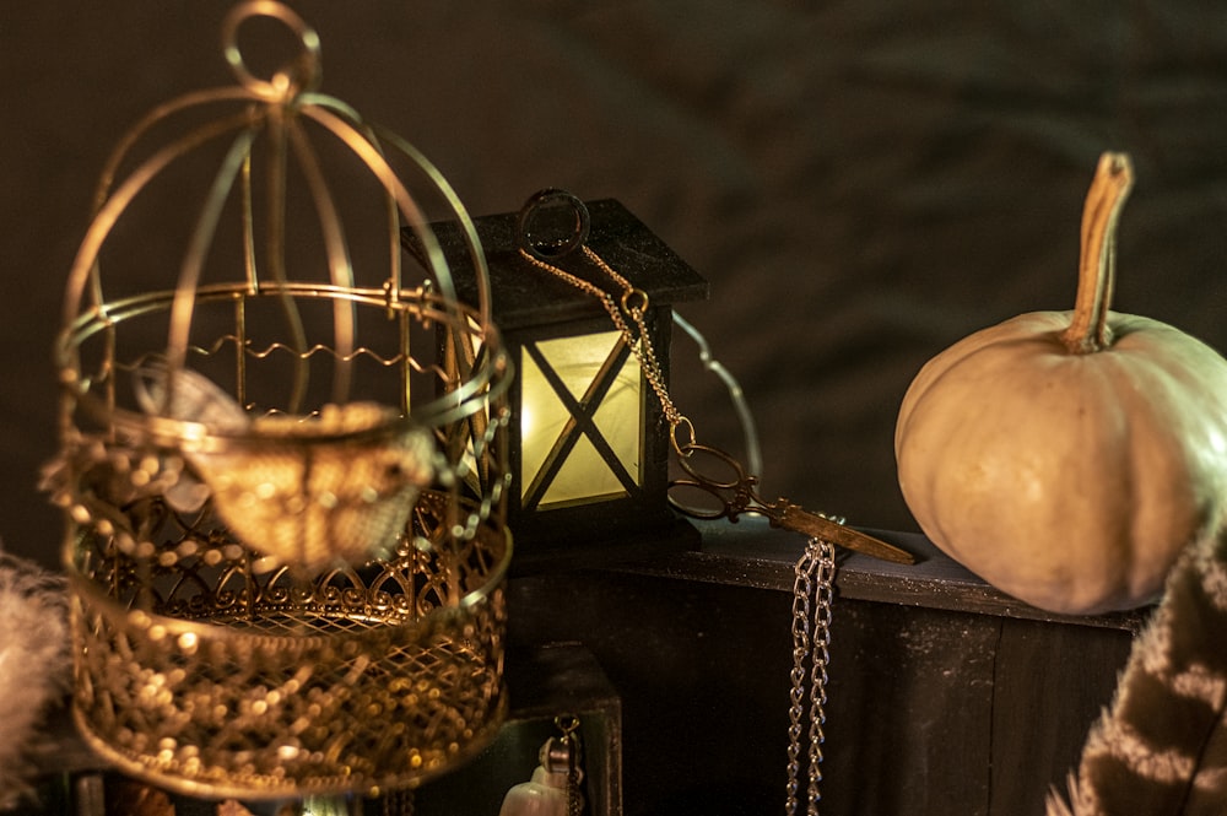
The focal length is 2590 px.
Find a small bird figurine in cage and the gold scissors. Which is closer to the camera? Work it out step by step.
Small bird figurine in cage: at (297, 474), depth ≈ 83.6 cm
Gold scissors: at (747, 501), depth ≈ 103.2 cm
Compare the depths: 83.6 < 103.2
Answer: small bird figurine in cage
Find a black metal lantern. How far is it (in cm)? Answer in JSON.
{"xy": [583, 374], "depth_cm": 97.9}
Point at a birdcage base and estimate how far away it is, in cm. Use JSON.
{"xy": [291, 669], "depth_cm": 94.1}
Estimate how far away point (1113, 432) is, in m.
0.934
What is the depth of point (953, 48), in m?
1.352
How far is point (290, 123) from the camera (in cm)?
84.0
